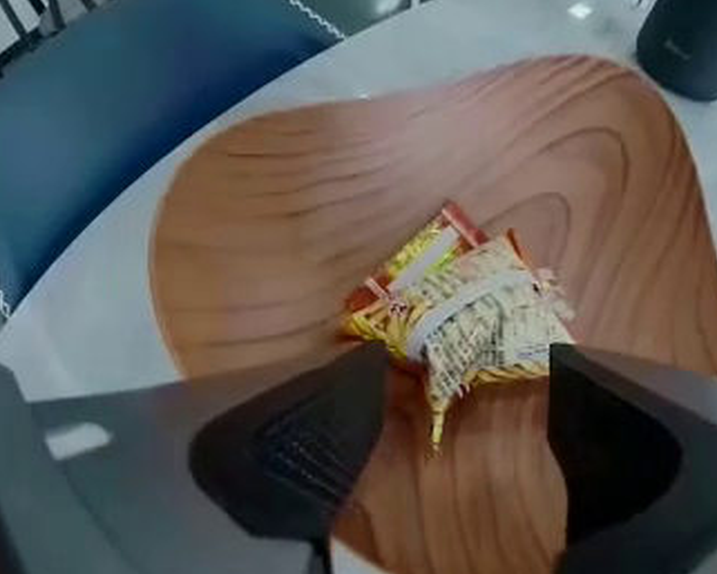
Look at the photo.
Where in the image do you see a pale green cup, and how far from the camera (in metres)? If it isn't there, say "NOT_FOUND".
NOT_FOUND
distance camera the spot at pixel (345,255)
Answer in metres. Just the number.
0.203
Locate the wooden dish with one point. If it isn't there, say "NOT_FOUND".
(302,224)
